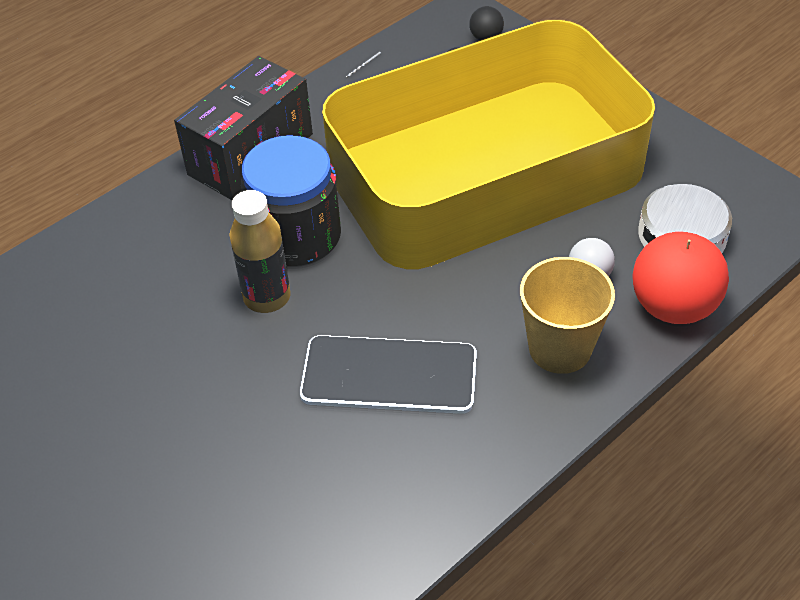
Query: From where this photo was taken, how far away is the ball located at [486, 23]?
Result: 1.280 m
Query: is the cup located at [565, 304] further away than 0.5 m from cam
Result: Yes
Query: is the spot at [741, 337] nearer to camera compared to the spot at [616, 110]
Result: No
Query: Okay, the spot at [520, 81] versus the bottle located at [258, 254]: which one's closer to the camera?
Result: The bottle located at [258, 254]
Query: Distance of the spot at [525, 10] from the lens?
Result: 2.598 m
